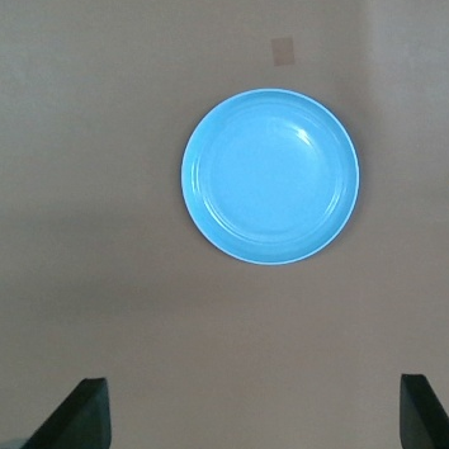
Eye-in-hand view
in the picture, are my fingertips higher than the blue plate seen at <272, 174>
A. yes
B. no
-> B.
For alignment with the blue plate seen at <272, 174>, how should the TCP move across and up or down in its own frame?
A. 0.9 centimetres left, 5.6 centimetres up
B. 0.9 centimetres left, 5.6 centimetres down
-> A.
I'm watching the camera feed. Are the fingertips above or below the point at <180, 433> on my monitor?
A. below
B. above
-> B.
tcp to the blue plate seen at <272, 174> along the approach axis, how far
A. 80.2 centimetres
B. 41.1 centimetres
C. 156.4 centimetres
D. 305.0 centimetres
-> B.
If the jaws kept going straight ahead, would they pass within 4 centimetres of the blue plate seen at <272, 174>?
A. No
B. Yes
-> A.
